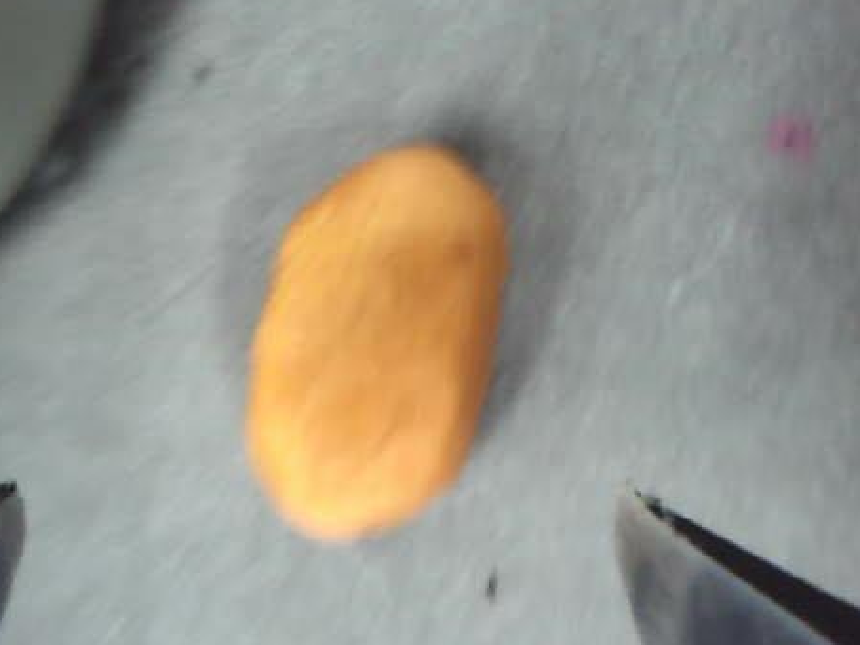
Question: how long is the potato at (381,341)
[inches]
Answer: That's around 3.7 inches.

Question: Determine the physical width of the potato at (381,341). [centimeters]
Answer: 5.7 centimeters or so.

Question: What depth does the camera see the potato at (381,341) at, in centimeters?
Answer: Roughly 19.1 centimeters.

